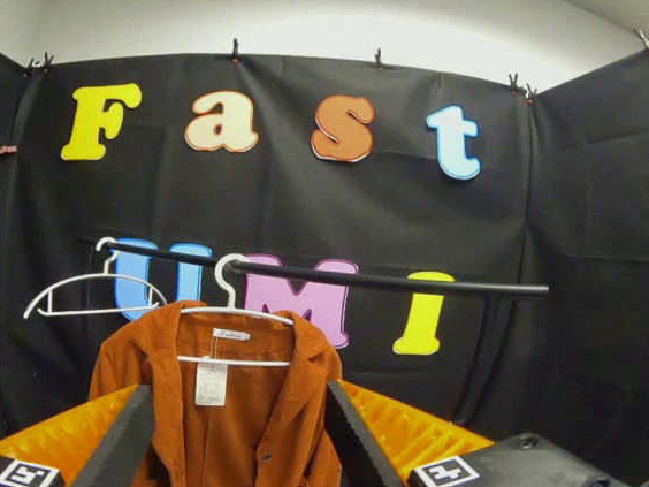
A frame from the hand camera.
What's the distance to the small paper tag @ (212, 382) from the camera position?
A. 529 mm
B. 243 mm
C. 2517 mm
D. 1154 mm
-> A
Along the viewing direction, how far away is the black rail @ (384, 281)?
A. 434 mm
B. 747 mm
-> A
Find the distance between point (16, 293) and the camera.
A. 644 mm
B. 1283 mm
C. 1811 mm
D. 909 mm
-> D
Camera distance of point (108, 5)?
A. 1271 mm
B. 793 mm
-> A
